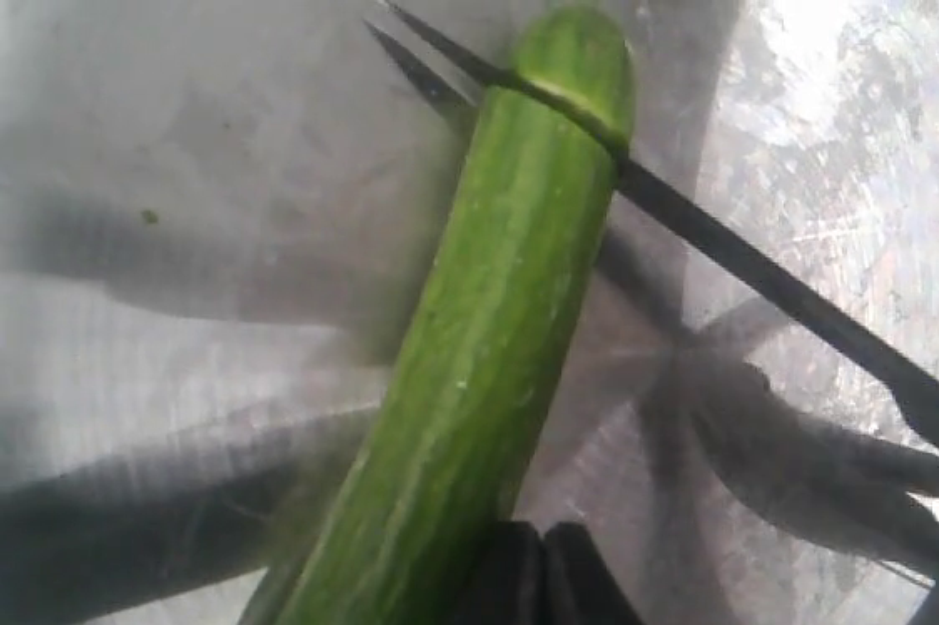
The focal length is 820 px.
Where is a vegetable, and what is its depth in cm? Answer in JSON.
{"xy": [443, 458], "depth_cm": 10.6}
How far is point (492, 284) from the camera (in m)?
0.111
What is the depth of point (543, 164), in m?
0.114
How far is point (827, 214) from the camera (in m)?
0.165
